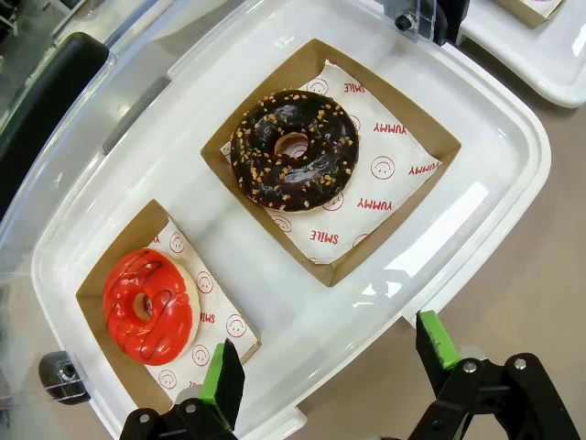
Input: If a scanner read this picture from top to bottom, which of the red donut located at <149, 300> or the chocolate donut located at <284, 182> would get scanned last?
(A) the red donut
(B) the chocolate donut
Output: (A)
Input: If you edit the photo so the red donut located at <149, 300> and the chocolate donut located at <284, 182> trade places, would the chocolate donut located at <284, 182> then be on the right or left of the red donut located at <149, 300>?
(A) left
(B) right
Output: (A)
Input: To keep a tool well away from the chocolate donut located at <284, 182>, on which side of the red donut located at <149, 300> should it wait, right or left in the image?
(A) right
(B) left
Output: (B)
